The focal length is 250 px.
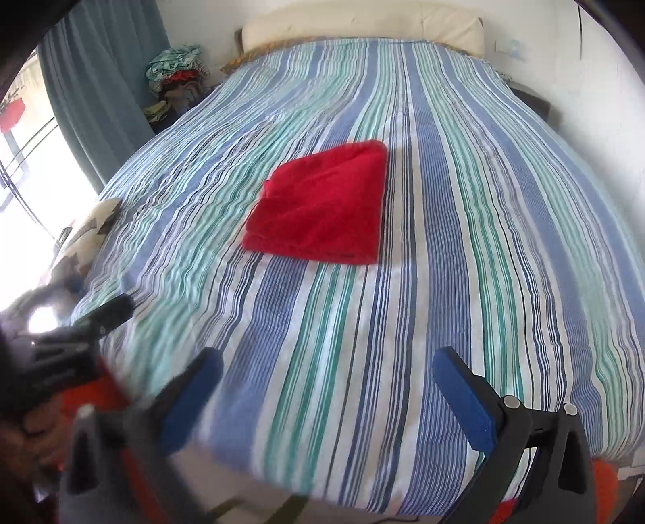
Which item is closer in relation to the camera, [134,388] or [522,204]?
[134,388]

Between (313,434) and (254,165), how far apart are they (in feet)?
1.637

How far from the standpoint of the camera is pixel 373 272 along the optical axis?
0.953ft

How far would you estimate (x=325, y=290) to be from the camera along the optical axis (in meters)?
0.288

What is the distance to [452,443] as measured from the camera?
17.6 centimetres

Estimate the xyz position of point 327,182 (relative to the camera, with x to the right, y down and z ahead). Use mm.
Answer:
(3, -139, 351)

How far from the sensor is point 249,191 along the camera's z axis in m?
0.433

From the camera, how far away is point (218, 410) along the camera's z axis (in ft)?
0.731

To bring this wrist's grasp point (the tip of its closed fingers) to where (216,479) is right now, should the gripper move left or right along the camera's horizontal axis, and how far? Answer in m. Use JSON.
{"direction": "left", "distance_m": 0.117}

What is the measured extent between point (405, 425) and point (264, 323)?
18.5 cm

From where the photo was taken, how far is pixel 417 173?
1.255ft

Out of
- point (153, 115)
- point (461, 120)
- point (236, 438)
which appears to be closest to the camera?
point (236, 438)

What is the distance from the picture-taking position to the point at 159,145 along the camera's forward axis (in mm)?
807

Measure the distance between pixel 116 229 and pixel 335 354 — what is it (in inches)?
25.79

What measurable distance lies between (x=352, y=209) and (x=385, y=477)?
0.991 ft

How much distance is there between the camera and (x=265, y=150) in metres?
0.520

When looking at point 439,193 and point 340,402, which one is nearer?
point 340,402

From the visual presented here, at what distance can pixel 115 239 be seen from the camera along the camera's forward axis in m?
0.463

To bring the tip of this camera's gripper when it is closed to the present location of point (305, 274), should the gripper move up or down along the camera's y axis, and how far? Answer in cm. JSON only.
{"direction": "up", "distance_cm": 4.0}

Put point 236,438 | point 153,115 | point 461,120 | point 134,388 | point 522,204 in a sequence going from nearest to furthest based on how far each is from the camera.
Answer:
point 236,438 < point 134,388 < point 522,204 < point 461,120 < point 153,115

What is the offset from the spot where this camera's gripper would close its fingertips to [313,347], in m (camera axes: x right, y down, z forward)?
(-0.013, 0.036, 0.123)

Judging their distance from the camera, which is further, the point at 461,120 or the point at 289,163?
the point at 461,120

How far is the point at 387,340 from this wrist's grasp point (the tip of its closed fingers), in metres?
0.134

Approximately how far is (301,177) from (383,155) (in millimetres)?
149

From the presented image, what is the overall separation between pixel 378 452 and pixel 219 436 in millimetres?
161

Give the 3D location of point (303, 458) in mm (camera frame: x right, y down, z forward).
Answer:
(-20, 169, 189)

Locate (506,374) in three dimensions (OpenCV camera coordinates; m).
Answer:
(0.194, 0.104, 0.202)
